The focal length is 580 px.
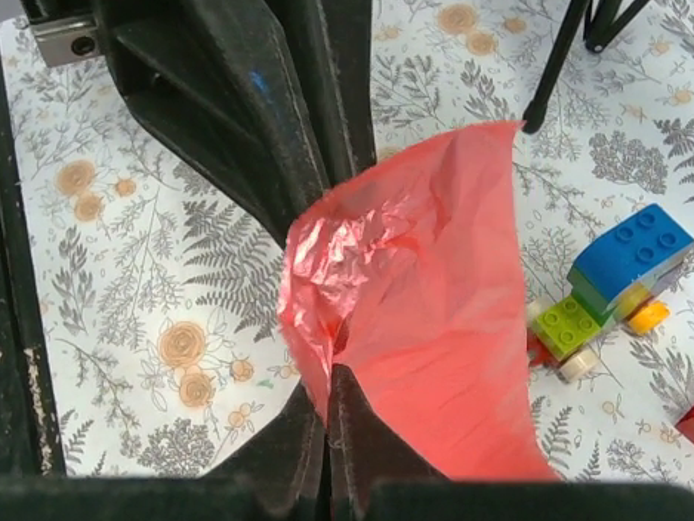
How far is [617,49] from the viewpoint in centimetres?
55.5

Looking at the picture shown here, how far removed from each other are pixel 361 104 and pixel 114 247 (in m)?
0.450

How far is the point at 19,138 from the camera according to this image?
0.593 m

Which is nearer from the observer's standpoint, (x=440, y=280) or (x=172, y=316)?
(x=440, y=280)

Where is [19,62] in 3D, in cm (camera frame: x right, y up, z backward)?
(-35.9, 21.6, -64.3)

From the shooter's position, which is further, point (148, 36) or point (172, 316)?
point (172, 316)

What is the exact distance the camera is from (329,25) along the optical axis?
11.8 cm

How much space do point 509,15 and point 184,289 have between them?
409mm

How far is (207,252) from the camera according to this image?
508 mm

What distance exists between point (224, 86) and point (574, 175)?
433mm

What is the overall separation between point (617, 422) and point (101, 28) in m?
0.405

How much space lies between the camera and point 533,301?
1.411 ft

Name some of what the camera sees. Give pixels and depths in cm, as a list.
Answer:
- toy block car (610, 290): 33.3 cm
- pink trash bag (416, 298): 13.5 cm

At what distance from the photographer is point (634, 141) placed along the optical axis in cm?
50.9

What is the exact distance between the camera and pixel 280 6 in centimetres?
12.5

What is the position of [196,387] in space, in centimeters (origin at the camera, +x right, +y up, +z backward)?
(-12.0, -10.1, -45.4)

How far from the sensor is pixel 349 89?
122 millimetres

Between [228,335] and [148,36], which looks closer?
[148,36]
